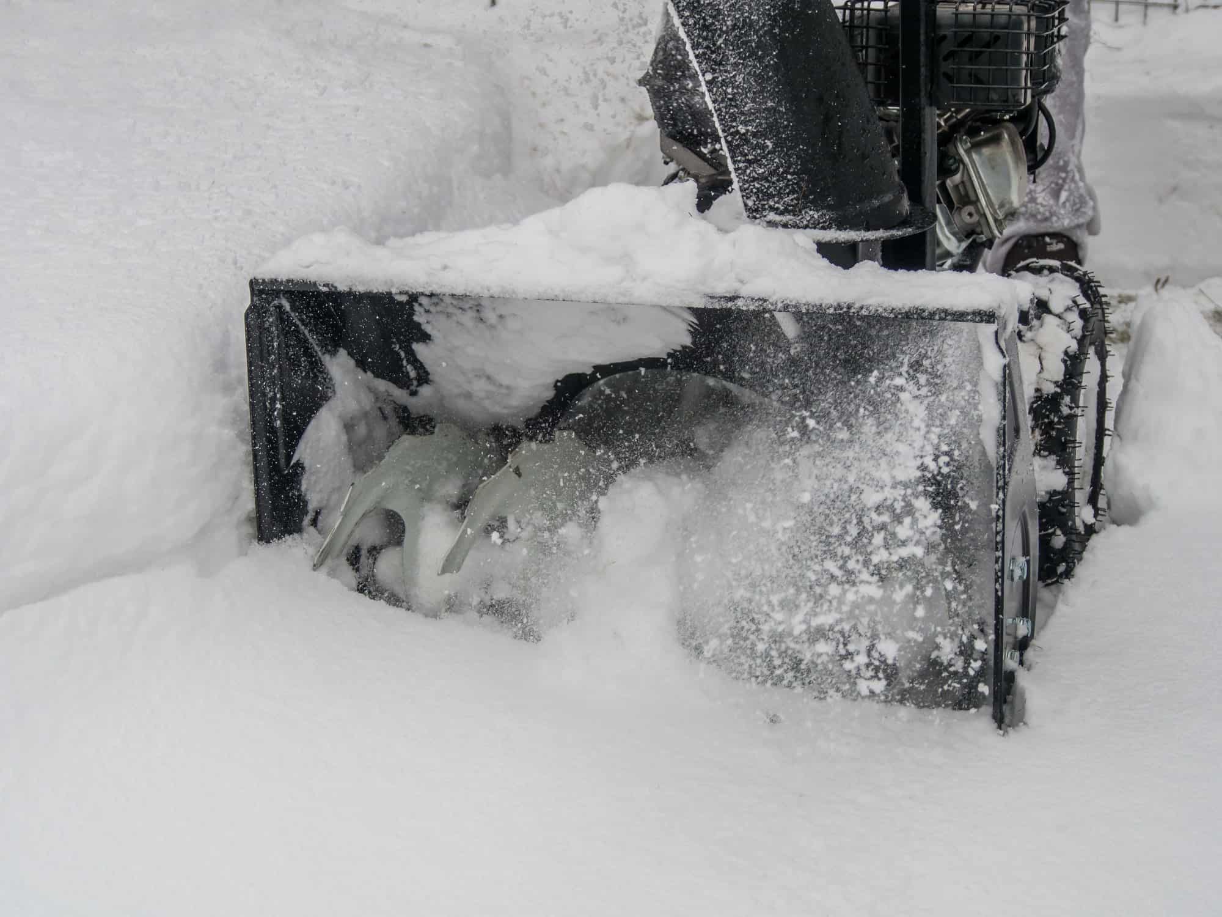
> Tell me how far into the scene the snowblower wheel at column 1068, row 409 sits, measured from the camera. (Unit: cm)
156.4 cm.
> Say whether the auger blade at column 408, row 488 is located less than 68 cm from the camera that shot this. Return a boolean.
False
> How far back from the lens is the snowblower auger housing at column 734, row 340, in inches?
57.5 in.
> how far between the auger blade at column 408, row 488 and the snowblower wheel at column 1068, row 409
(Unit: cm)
59.8 cm.
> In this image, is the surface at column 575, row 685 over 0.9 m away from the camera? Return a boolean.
True
